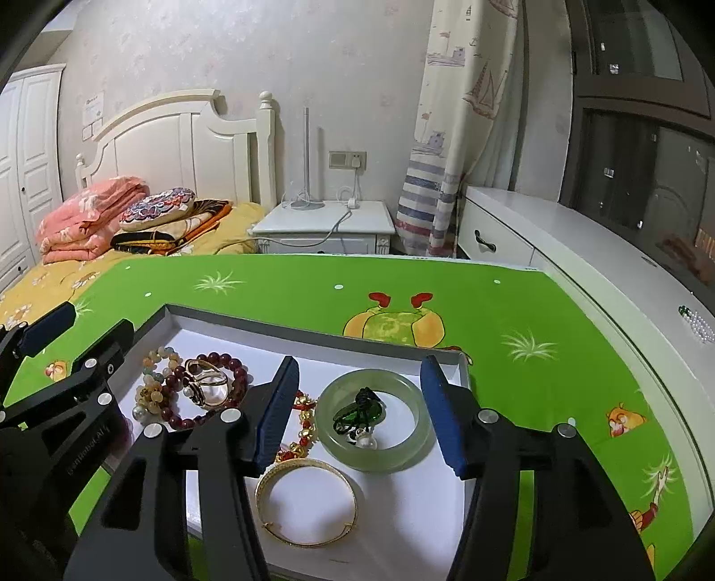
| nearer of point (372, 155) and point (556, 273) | point (556, 273) |
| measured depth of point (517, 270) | 40 cm |
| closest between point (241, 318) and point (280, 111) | point (241, 318) |
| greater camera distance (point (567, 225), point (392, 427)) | point (567, 225) |
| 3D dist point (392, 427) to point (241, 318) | 16 cm |
